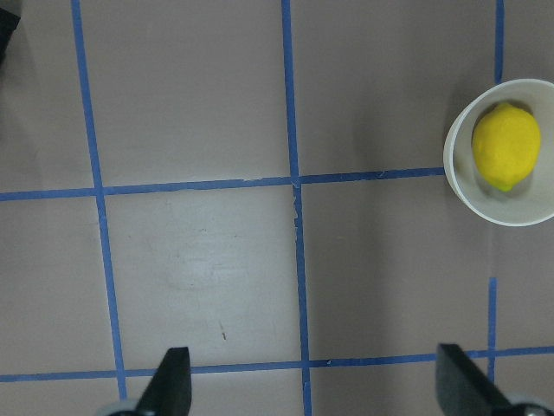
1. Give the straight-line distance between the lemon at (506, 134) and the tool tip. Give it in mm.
about 371mm
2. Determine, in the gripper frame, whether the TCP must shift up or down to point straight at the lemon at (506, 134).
up
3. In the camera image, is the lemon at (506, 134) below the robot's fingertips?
no
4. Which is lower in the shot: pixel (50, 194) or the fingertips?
the fingertips
